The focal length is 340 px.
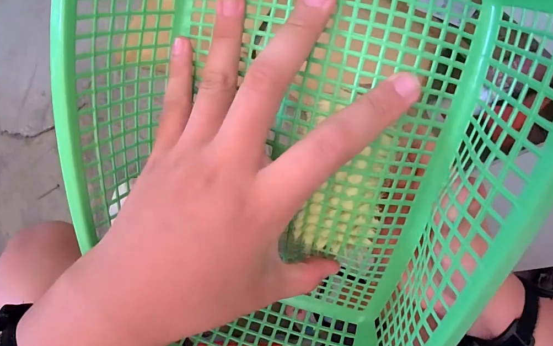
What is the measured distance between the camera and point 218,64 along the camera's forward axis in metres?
0.159

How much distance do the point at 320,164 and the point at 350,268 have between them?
0.329ft

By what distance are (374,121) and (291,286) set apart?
98mm

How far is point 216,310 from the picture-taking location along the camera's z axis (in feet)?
0.455

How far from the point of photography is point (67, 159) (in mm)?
153

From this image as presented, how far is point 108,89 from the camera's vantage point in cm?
15.8

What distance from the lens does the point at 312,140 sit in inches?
5.10

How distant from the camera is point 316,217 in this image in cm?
18.0

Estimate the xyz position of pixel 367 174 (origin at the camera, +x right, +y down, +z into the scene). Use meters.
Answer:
(0.044, 0.000, 0.161)

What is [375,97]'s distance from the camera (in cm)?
13.2

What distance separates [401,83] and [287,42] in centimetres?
5.1

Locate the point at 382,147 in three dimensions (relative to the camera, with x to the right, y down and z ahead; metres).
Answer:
(0.050, -0.013, 0.154)

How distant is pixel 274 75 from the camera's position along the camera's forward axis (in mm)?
134

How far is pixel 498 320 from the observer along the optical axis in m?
0.184

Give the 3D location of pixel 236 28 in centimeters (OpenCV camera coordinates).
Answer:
(-2.0, -7.2, 15.8)
